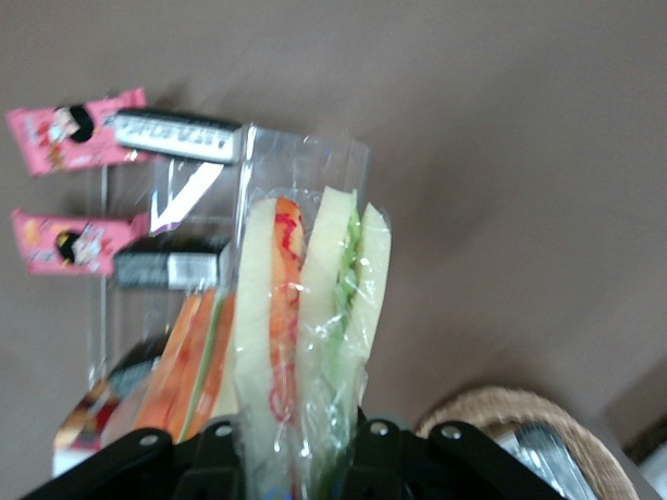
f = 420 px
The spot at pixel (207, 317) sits 10 inches from the camera.
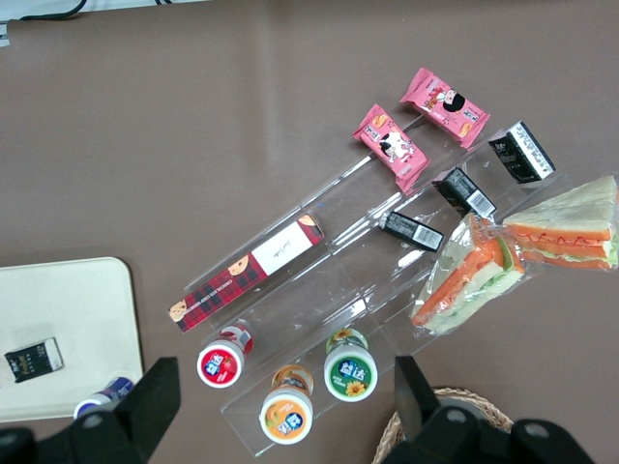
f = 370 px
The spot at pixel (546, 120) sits 23 inches from the camera.
